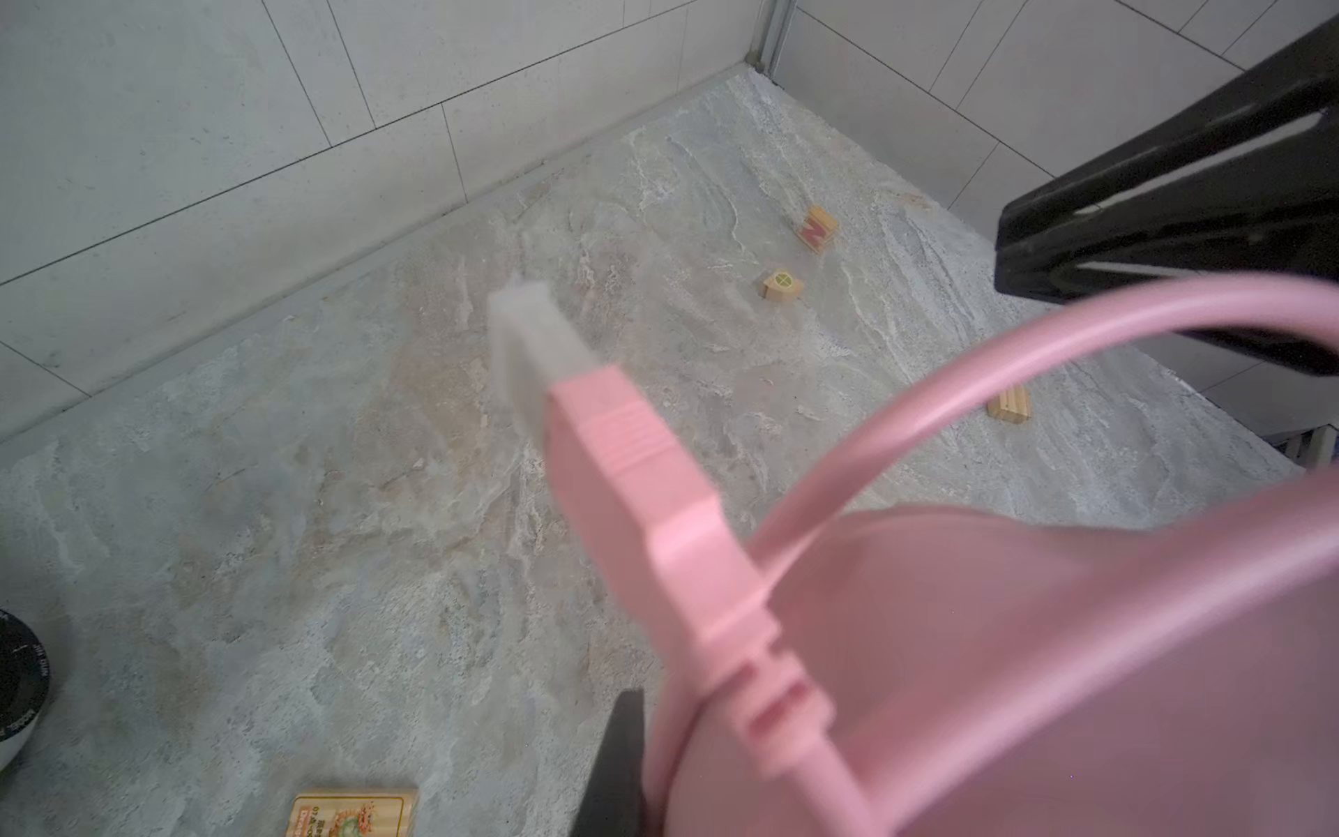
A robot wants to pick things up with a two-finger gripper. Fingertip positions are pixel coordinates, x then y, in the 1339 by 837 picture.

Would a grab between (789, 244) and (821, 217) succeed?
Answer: Yes

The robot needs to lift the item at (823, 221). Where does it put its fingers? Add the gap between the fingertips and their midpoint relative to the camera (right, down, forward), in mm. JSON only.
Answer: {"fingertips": [[784, 239], [842, 236]], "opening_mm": 67, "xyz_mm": [172, -198, 481]}

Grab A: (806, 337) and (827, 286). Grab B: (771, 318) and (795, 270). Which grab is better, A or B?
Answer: B

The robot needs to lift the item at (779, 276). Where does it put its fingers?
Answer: [[766, 316], [793, 269]]

